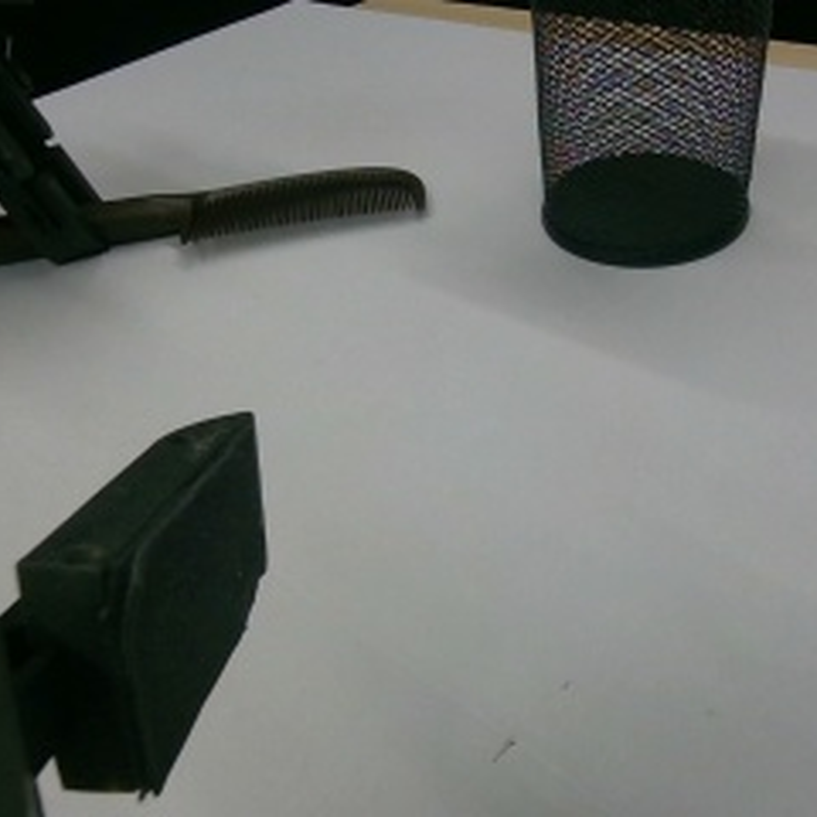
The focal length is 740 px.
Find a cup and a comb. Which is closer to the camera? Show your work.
Cup: pixel (645, 62), depth ≈ 22.7 cm
Comb: pixel (355, 192), depth ≈ 32.9 cm
Comparison: 22.7 < 32.9
Answer: cup
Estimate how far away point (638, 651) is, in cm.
16.8
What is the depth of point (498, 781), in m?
0.151
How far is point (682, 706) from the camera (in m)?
0.158
